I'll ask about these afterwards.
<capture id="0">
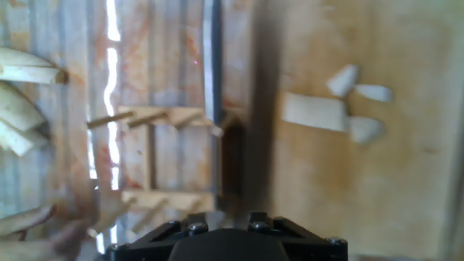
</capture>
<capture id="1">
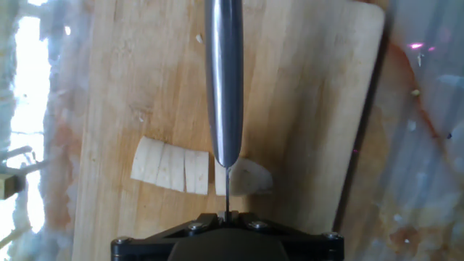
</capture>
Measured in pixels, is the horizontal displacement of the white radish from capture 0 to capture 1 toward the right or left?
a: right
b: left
b
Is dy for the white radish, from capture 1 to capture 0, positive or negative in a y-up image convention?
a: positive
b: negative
a
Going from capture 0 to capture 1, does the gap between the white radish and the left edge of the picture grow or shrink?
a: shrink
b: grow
a
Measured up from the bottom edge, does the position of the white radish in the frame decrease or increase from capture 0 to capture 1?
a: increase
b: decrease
b
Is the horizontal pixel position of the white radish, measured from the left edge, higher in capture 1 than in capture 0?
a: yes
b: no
b
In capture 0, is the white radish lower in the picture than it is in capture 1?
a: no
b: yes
a
